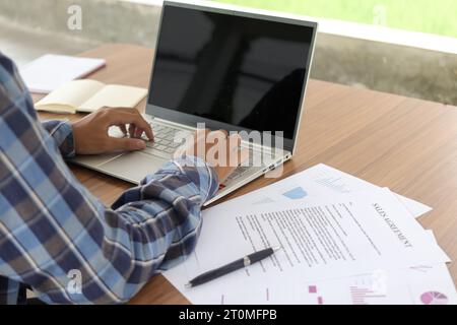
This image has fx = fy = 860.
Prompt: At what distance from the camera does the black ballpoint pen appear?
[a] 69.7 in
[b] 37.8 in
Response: [b]

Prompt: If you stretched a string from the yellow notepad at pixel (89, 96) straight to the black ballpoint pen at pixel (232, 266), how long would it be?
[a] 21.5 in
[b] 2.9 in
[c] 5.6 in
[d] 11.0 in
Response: [a]

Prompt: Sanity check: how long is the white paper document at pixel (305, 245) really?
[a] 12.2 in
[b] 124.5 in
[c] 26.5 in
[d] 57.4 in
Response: [a]

